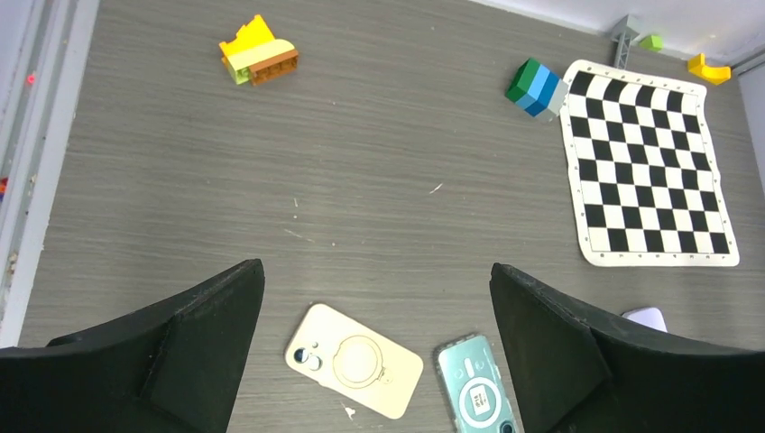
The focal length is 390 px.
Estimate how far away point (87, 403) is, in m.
0.060
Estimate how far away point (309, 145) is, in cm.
49.1
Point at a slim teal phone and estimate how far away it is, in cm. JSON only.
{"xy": [465, 365], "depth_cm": 47.3}
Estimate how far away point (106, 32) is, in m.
0.452
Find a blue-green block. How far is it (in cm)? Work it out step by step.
Position in the image: (529, 98)
Edges: (522, 108), (548, 68)
Span in pixels = √((548 − 522)² + (108 − 68)²) = 48 px
True span ≈ 7.2 cm
Depth = focal length × true span ÷ span in pixels = 390 × 7.2 ÷ 48 = 58.5 cm
